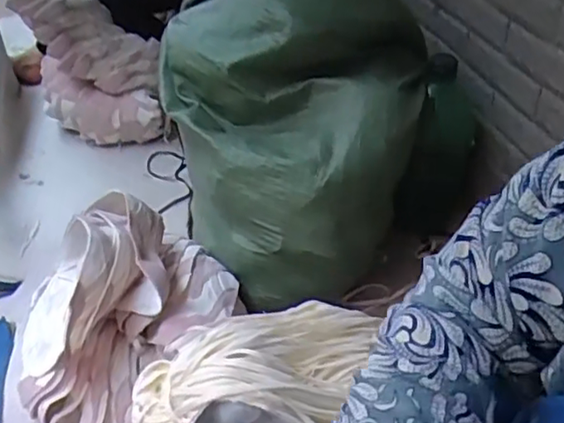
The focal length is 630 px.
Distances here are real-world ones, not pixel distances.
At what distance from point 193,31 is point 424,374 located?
2.890 ft

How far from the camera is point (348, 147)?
0.991 meters

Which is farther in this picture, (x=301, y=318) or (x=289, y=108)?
(x=289, y=108)

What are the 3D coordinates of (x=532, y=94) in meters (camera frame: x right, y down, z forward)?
(0.442, -0.207, 1.117)

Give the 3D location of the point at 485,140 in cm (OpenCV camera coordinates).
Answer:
(38.4, -13.4, 119.7)

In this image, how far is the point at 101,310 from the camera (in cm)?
84.6

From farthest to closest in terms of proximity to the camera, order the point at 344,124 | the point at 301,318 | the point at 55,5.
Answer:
1. the point at 55,5
2. the point at 344,124
3. the point at 301,318

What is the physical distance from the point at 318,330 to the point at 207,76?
502 millimetres

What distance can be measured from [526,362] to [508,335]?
0.021 meters

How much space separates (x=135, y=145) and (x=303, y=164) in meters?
0.766

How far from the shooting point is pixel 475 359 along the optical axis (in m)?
0.325

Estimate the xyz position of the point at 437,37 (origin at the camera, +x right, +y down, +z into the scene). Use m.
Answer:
(0.337, -0.377, 1.366)

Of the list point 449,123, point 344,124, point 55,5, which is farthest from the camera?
point 55,5

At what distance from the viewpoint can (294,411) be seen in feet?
2.168

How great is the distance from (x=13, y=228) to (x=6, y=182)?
5.98 inches

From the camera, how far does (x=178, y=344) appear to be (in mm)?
774

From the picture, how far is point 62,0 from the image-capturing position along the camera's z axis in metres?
1.471

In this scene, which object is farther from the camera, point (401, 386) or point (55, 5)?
point (55, 5)

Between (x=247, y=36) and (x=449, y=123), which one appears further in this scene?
(x=449, y=123)

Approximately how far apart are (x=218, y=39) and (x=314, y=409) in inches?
24.69

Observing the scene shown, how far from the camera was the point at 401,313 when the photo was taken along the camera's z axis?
13.80 inches

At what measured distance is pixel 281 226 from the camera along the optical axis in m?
0.968

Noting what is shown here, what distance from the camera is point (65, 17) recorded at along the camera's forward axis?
4.765 ft
